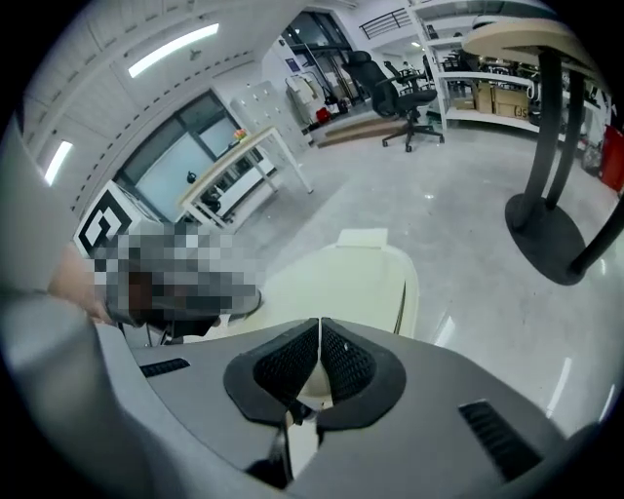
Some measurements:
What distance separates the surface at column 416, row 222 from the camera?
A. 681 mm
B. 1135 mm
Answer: A.
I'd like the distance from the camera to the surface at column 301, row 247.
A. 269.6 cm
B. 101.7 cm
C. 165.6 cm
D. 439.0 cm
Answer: B.
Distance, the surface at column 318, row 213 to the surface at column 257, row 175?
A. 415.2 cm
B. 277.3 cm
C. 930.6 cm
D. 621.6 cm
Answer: B.
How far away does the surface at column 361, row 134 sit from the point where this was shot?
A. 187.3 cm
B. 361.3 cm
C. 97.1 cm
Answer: A.
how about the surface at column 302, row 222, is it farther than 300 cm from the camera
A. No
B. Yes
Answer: A.
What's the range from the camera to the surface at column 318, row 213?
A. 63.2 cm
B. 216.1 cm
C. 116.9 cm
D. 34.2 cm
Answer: C.
